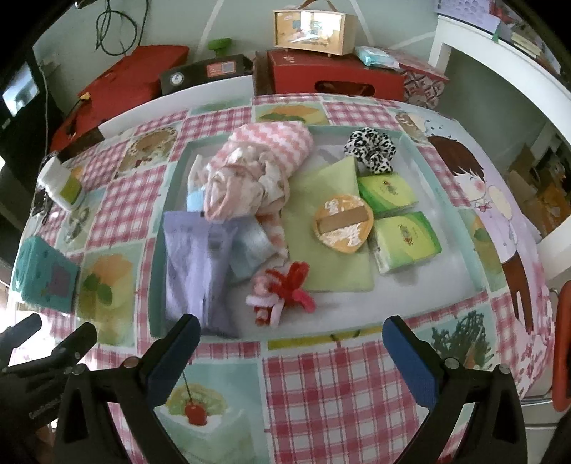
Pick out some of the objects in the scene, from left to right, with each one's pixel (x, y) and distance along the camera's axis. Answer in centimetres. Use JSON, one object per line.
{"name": "purple plastic pouch", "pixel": [198, 249], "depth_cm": 14.3}
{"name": "pink patterned cloth", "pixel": [249, 175], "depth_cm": 15.7}
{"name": "red box", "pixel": [291, 70], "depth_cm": 35.6}
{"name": "green cloth", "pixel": [331, 270], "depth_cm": 18.1}
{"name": "leopard print scrunchie", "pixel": [376, 150], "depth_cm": 22.4}
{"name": "green tissue packet", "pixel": [384, 193], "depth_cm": 19.0}
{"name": "green tissue packet", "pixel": [395, 242], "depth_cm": 16.8}
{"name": "teal rectangular tray", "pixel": [456, 274], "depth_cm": 17.8}

